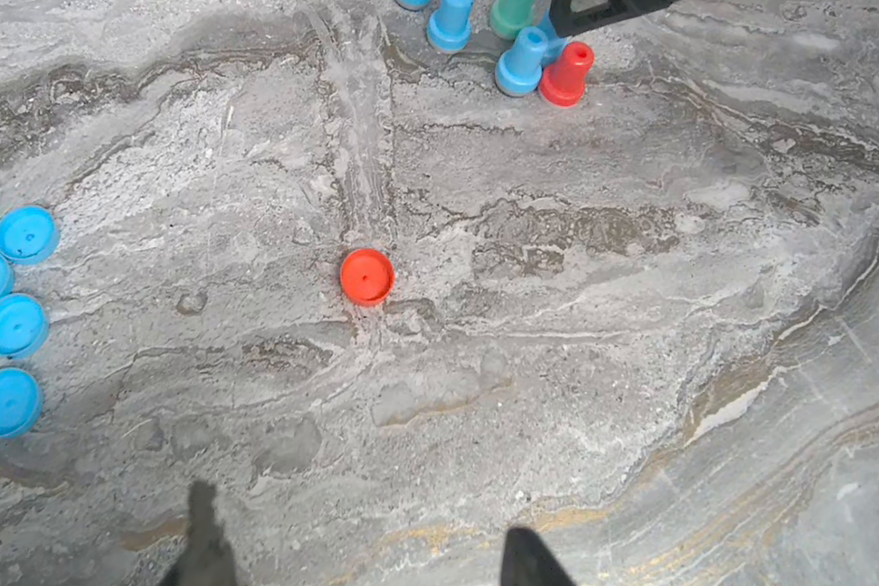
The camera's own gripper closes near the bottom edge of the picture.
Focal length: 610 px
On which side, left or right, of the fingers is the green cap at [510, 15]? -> Right.
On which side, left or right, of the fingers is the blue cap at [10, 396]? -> Left.
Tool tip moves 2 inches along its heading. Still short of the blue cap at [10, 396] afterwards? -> Yep.
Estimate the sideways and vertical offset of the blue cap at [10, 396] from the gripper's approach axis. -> 0.150 metres left, then 0.089 metres down.
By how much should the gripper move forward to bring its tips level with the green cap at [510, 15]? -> 0.314 metres.
